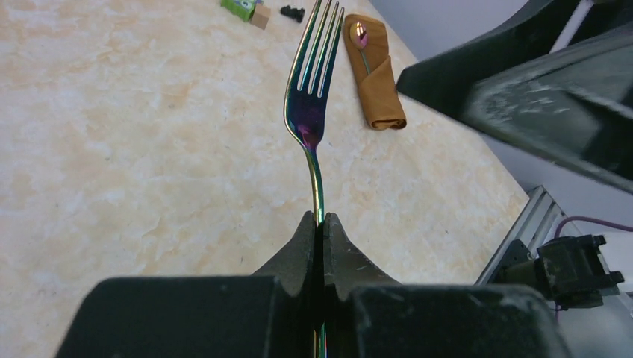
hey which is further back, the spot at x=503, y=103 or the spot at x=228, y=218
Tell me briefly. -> The spot at x=228, y=218 is the more distant one.
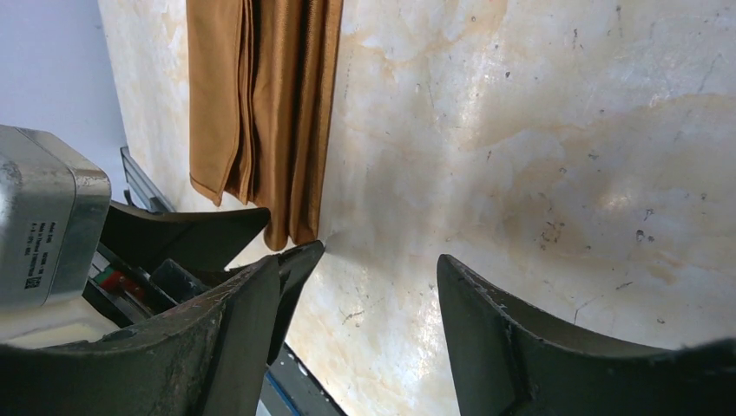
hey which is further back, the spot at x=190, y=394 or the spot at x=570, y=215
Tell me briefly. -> The spot at x=570, y=215 is the more distant one.
